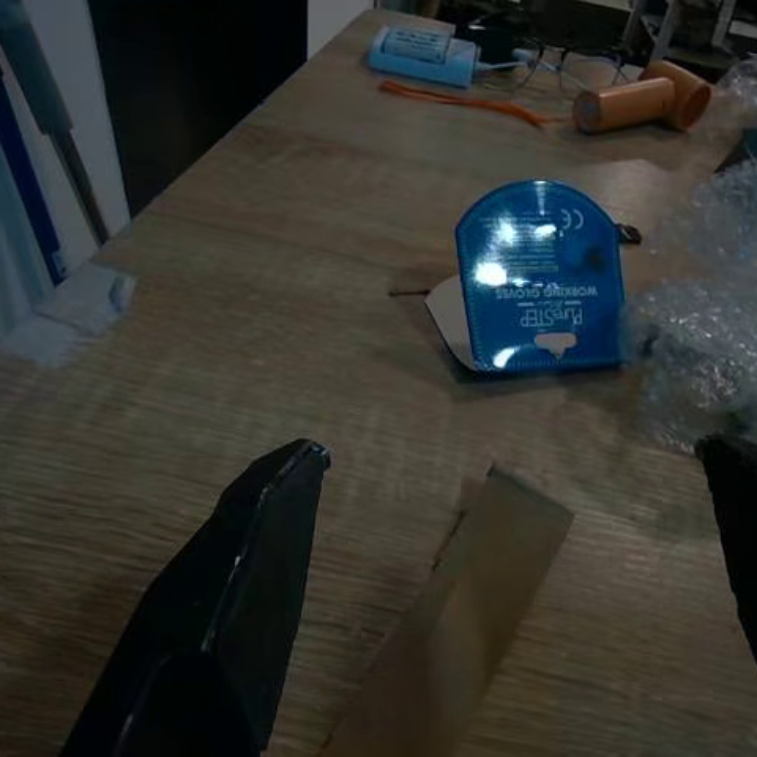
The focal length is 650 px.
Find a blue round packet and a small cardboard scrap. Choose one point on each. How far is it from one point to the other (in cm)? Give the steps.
Blue round packet: at (536, 245), depth ≈ 26.0 cm
Small cardboard scrap: at (428, 678), depth ≈ 16.0 cm
Difference across the image ≈ 13.3 cm
Depth difference = 26.0 - 16.0 = 10.0 cm
Distance = sqrt(difference across the image^2 + depth difference^2) = sqrt(13.3^2 + 10.0^2) = 16.6 cm
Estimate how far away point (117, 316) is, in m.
0.24
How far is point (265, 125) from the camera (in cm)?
39.4
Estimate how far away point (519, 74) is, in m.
0.56
